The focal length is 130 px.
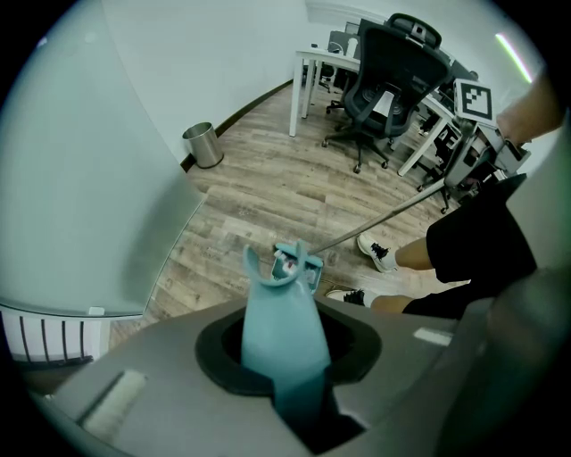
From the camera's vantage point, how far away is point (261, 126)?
1215mm

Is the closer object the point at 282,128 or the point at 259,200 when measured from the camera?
the point at 259,200

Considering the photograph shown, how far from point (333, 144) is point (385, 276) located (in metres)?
1.209

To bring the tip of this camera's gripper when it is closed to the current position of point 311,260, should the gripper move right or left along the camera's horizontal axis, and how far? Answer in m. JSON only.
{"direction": "right", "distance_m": 0.116}

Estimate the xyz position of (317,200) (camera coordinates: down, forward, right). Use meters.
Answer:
(-0.186, 0.866, 0.208)

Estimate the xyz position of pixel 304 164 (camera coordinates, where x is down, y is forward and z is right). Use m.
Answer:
(-0.502, 0.992, 0.149)

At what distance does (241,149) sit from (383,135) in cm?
111.5

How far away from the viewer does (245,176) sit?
924mm

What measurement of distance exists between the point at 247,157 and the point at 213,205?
1.634 feet

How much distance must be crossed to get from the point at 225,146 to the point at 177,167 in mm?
666

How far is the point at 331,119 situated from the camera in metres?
1.377

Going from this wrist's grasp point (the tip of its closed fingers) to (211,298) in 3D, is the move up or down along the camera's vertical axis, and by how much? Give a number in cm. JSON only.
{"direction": "down", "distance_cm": 31.9}

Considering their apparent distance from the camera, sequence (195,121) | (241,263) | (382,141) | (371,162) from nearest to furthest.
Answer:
(241,263) → (195,121) → (371,162) → (382,141)

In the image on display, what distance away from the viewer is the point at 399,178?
1.039 meters

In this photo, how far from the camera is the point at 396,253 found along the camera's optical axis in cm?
54.2

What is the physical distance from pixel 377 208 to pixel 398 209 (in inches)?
29.99

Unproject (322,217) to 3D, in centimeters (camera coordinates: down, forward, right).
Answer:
(-6.9, 81.8, 23.0)

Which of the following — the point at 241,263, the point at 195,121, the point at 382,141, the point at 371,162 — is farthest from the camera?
the point at 382,141

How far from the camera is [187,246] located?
0.708 metres

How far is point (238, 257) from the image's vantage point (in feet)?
2.307

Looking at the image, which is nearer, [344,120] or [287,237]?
[287,237]

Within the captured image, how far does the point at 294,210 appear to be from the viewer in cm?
83.0

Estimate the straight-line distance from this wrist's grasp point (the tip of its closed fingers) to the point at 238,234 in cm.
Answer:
70.3

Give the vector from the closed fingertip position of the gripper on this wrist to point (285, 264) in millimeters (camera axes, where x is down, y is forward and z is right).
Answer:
(130, 550, -7)

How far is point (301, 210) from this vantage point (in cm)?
83.2

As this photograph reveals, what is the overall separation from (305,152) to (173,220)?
1105 mm

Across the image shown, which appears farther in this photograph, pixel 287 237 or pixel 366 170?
pixel 366 170
